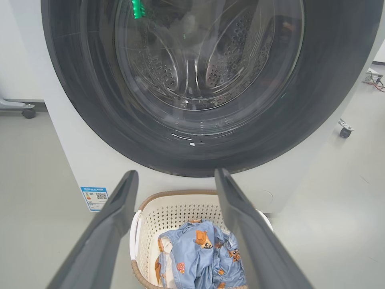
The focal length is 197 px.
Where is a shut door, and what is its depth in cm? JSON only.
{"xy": [77, 80], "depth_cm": 31.5}
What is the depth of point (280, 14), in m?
0.288
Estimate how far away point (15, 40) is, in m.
0.790
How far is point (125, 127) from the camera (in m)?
0.372
